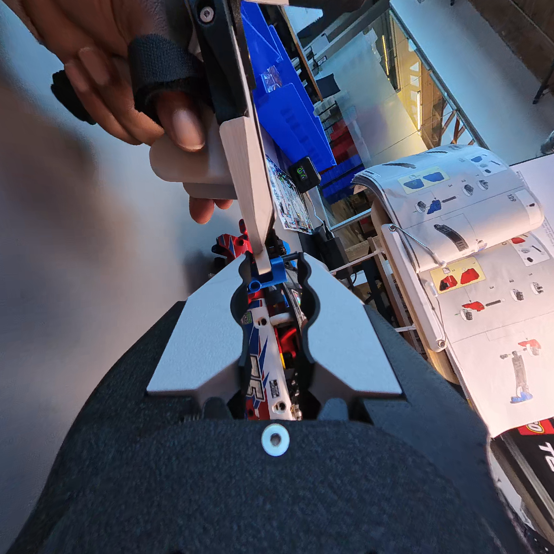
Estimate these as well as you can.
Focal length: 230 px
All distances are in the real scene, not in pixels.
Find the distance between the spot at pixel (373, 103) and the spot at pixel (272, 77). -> around 193.8 in
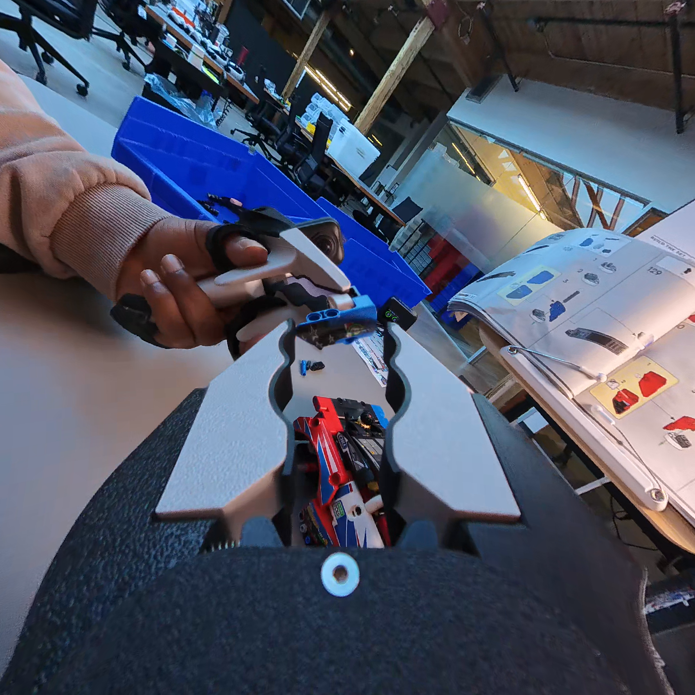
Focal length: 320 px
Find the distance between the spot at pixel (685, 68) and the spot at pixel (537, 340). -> around 193.0 in
